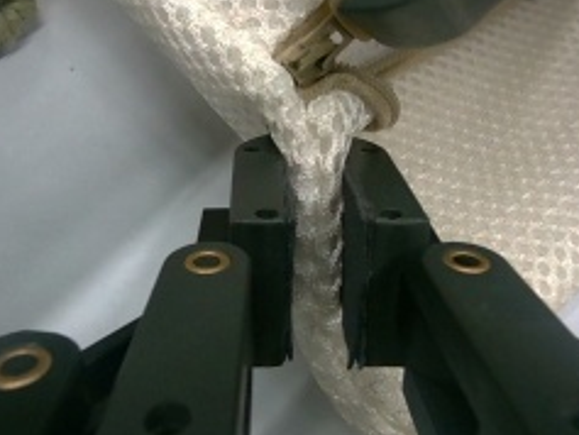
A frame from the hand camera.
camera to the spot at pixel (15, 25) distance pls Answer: 11.5cm.
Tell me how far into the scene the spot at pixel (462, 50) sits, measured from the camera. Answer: 13.5cm.
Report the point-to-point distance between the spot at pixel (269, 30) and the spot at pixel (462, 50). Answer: 7.0cm.
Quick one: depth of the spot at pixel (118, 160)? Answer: 11.6cm.
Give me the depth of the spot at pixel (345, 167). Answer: 7.7cm.
